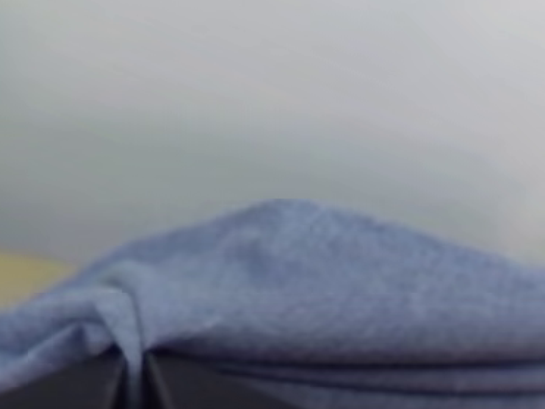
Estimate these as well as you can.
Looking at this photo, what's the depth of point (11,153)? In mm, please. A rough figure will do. 488
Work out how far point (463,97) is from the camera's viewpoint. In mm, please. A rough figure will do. 549
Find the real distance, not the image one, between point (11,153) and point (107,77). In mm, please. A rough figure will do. 143
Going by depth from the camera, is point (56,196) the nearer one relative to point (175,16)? no
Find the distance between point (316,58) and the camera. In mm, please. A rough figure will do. 490
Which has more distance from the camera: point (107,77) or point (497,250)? point (497,250)
